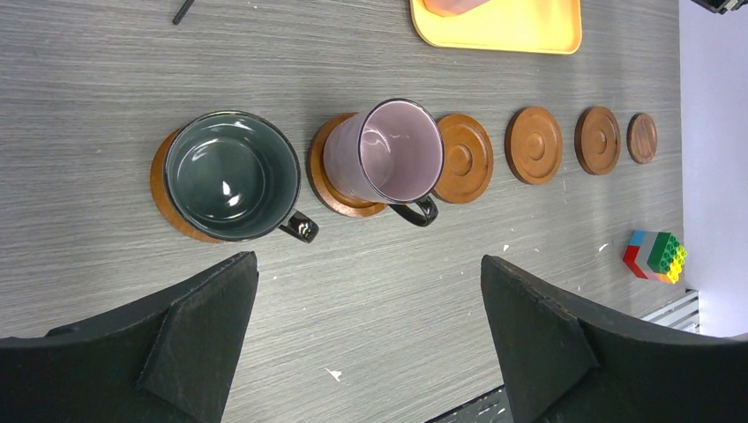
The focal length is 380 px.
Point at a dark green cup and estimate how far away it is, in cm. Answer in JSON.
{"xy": [232, 174], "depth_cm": 33.5}
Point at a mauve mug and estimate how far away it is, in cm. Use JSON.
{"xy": [383, 154], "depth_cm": 40.6}
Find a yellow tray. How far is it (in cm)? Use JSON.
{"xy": [526, 25], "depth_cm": 52.5}
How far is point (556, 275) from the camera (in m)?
0.577
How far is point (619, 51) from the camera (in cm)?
64.0
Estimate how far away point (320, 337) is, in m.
0.396
